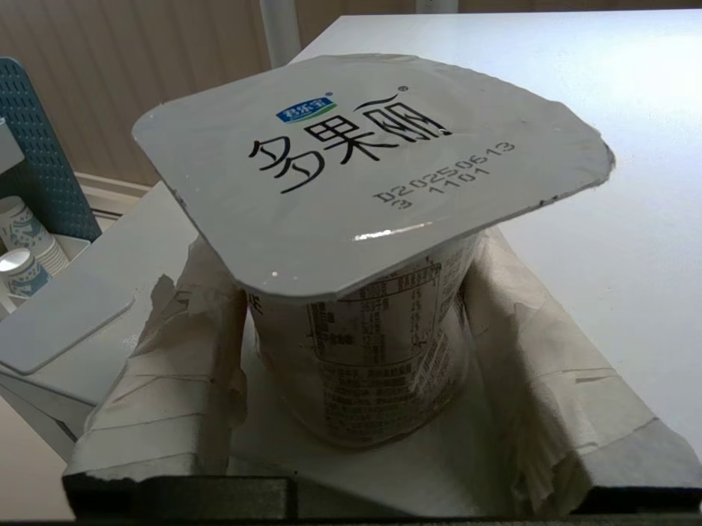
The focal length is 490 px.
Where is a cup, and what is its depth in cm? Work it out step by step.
Pixel: (26, 276)
Edge pixels: (7, 283), (35, 260)
Span in pixels = sqrt((35 - 7)**2 + (283 - 260)**2) = 36 px
Physical span ~ 5.3 cm
Distance from the camera = focal length * physical span / span in pixels = 490 * 5.3 / 36 = 72.1 cm
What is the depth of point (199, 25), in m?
0.751
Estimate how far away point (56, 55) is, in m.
0.952
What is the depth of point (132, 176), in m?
1.096
